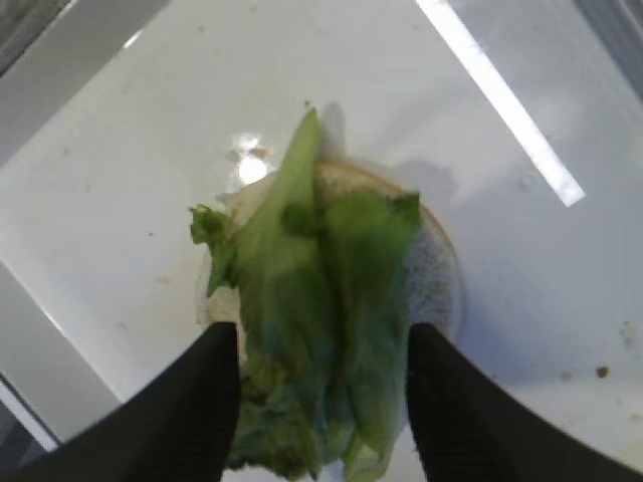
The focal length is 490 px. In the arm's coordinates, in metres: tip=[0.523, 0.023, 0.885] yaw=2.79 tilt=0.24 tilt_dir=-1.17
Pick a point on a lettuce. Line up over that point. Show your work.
Lettuce: at (322, 302)
Going straight down, the gripper lands at: (329, 344)
Error right in the image ~ -0.003 m
Error up in the image ~ 0.010 m
Image right, in the arm's axes = (cos(yaw), sin(yaw)) = (cos(2.79), sin(2.79)) = (-0.939, 0.344)
Image up, in the arm's axes = (-sin(yaw), cos(yaw)) = (-0.344, -0.939)
Move = error right * image right + error up * image up = -0.003 * (-0.939, 0.344) + 0.010 * (-0.344, -0.939) = (-0.001, -0.010) m
New position = tip + move = (0.523, 0.023) + (-0.001, -0.010) = (0.522, 0.013) m
Length of the move = sqrt((-0.001)**2 + (-0.010)**2) = 0.010 m
Lined up before the move (within 0.02 m)? 0.010 < 0.02, so yes
